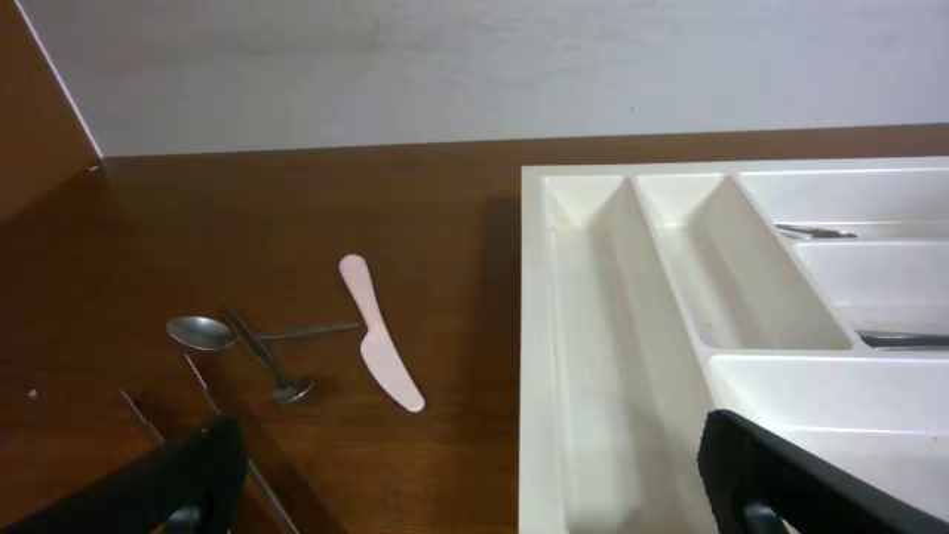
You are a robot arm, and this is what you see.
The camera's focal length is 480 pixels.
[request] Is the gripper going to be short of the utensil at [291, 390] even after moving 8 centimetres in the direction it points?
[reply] yes
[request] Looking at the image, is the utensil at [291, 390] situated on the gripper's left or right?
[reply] left
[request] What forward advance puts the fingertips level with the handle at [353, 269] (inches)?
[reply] approximately 11.4 inches
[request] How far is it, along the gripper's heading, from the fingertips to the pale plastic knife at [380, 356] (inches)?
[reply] approximately 7.6 inches
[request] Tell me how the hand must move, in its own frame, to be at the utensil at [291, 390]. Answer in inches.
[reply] 4.6 inches to the left; 5.1 inches down; 6.6 inches forward
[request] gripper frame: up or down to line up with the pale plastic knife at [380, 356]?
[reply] down
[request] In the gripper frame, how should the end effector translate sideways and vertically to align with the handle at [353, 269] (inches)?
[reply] 4.1 inches to the left; 4.2 inches down
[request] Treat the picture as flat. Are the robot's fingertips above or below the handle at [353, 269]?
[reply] below
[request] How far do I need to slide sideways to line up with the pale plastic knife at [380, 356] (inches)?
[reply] 2.5 inches to the left
